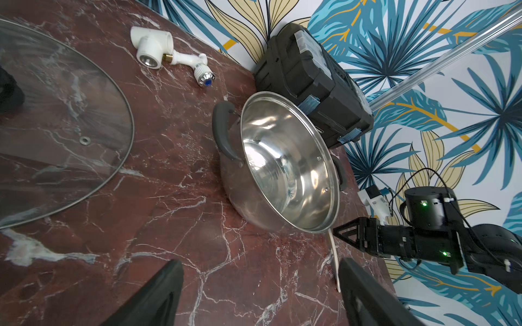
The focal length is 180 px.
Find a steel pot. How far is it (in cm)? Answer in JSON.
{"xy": [283, 186], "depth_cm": 45.7}
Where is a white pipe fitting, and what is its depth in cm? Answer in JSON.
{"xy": [153, 42], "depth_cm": 31.6}
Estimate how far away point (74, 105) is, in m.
0.243
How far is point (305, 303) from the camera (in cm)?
36.7
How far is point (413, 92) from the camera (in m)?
0.751
